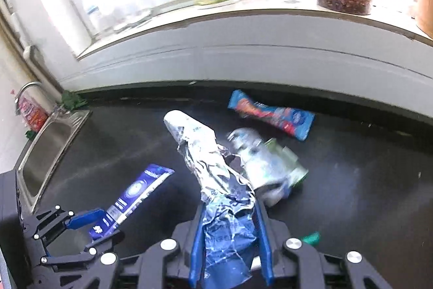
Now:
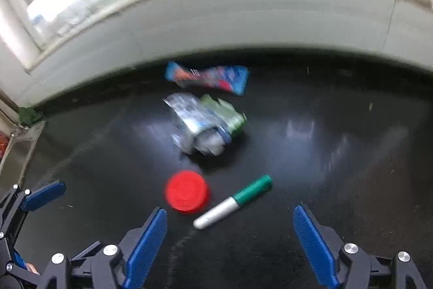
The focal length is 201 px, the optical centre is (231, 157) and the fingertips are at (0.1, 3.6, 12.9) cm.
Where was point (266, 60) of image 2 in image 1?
[332, 108]
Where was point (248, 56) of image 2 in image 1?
[315, 102]
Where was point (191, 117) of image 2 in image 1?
[255, 164]
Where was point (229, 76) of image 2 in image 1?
[295, 120]
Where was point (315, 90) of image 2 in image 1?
[374, 149]
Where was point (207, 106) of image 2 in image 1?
[271, 154]
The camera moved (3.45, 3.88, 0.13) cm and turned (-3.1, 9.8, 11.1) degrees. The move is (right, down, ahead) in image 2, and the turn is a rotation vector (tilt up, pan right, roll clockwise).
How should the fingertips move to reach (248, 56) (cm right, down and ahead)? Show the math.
Same point in image 1: (315, 102)
Lens distortion: too large to triangulate
Estimated depth ≈ 29.6 cm
Right of the camera ≈ 2.8 cm
Down from the camera ≈ -16.4 cm
From the fingertips = (right, down, depth) - fingertips = (2.8, -16.4, 29.6) - (0.1, 3.6, 12.9) = (2.7, -20.0, 16.7) cm
Would closing now pinch that exact spot? no
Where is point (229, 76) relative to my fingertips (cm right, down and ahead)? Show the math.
Same point in image 1: (295, 120)
Lens distortion: too large to triangulate
Estimated depth ≈ 30.8 cm
Right of the camera ≈ -0.2 cm
Down from the camera ≈ -13.2 cm
From the fingertips = (right, down, depth) - fingertips = (-0.2, -13.2, 30.8) - (0.1, 3.6, 12.9) = (-0.3, -16.8, 17.9) cm
Would closing now pinch that exact spot? no
